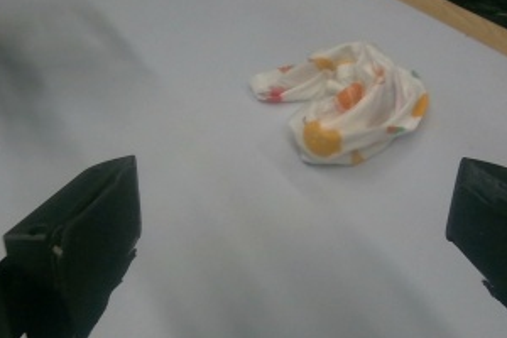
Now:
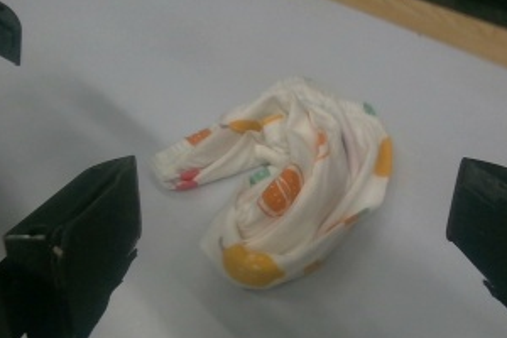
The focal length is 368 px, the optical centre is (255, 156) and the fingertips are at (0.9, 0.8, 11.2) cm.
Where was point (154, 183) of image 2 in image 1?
[249, 94]
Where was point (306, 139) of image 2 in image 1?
[370, 72]
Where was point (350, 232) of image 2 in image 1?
[387, 148]
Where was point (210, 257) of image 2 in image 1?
[294, 130]
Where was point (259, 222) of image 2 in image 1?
[331, 112]
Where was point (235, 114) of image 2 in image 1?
[320, 52]
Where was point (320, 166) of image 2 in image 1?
[377, 88]
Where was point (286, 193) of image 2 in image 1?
[353, 97]
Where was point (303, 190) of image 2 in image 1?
[364, 98]
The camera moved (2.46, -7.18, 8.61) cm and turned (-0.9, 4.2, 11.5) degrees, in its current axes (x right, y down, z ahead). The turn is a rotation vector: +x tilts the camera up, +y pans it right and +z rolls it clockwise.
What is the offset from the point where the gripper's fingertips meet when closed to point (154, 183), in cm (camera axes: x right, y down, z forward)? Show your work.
In image 1: (249, 94)
Lens distortion: small
Corrected for the turn = (249, 94) rotated by (0.9, -4.2, -11.5) degrees = (209, 93)
Disparity in y = 93 - 183 = -90 px
Pixels from centre = 93 - 156 = -63 px
Depth = (focal length × move down - pixels from centre × move ahead) / disparity = (368 × (-7.18) - (-63) × 8.61) / (-90) = (-2642.24 - (-542.43)) / (-90) = -2099.81 / (-90) = 23.3 cm
Right of the camera = (x - centre x) × depth / focal length = (154 - 255) × 23.3 / 368 = -6.4 cm
Down from the camera = (y - centre y) × depth / focal length = (183 - 156) × 23.3 / 368 = 1.7 cm
From the fingertips = (right, down, depth) - fingertips = (-6.4, 1.7, 23.3) - (0.9, 0.8, 11.2) = (-7.3, 0.9, 12.1) cm
Between the fingers? no
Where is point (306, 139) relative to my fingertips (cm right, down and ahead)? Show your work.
In image 1: (370, 72)
Lens distortion: small
Corrected for the turn = (370, 72) rotated by (0.9, -4.2, -11.5) degrees = (322, 49)
Disparity in y = 49 - 139 = -90 px
Pixels from centre = 49 - 156 = -107 px
Depth = (focal length × move down - pixels from centre × move ahead) / disparity = (368 × (-7.18) - (-107) × 8.61) / (-90) = (-2642.24 - (-921.27)) / (-90) = -1720.97 / (-90) = 19.1 cm
Right of the camera = (x - centre x) × depth / focal length = (306 - 255) × 19.1 / 368 = 2.6 cm
Down from the camera = (y - centre y) × depth / focal length = (139 - 156) × 19.1 / 368 = -0.9 cm
From the fingertips = (right, down, depth) - fingertips = (2.6, -0.9, 19.1) - (0.9, 0.8, 11.2) = (1.7, -1.7, 7.9) cm
Between the fingers? no
